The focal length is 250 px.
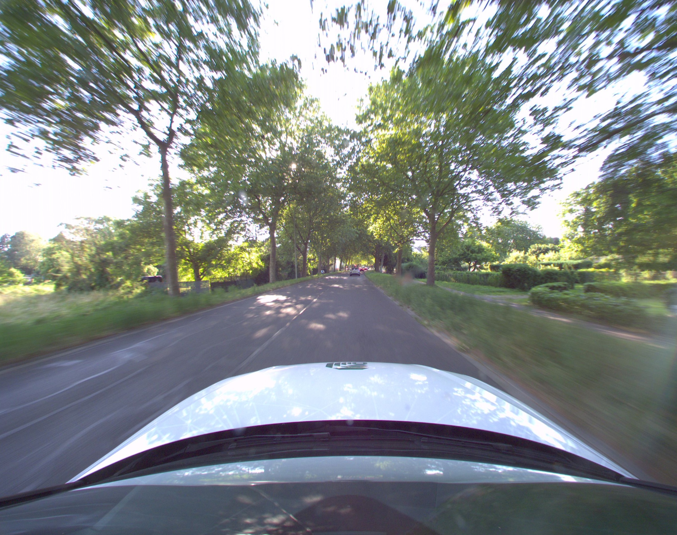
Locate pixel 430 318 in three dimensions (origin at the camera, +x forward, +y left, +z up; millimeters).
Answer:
(6847, -2353, -1397)

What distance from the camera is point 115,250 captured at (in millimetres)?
23844

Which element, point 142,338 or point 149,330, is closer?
point 142,338

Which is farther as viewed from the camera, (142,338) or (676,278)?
(676,278)

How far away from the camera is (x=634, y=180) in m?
9.09

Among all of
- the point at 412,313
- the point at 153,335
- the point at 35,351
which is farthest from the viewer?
the point at 412,313

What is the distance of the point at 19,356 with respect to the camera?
14.4ft

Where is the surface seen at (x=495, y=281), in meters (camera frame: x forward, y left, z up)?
(28.41, -17.08, -1.75)

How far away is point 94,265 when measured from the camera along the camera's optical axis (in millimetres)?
24116

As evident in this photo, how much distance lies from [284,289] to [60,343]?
42.1 feet

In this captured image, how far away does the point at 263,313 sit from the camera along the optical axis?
28.2 feet

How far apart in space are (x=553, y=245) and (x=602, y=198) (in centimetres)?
7136

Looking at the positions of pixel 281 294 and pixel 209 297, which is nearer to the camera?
pixel 209 297

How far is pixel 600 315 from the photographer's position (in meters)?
11.1

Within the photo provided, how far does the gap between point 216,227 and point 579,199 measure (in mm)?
20875

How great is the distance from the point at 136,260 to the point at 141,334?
22.5 meters

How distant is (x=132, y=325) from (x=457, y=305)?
8.96 m

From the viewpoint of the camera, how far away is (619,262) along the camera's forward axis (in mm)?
11658

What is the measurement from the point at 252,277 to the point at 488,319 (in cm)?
3591

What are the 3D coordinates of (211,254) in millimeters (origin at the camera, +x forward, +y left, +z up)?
(26923, 13999, 1218)

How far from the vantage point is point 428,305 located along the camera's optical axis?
289 inches

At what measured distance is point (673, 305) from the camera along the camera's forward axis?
9999mm

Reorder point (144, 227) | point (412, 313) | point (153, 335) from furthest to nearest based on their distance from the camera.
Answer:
point (144, 227) > point (412, 313) > point (153, 335)
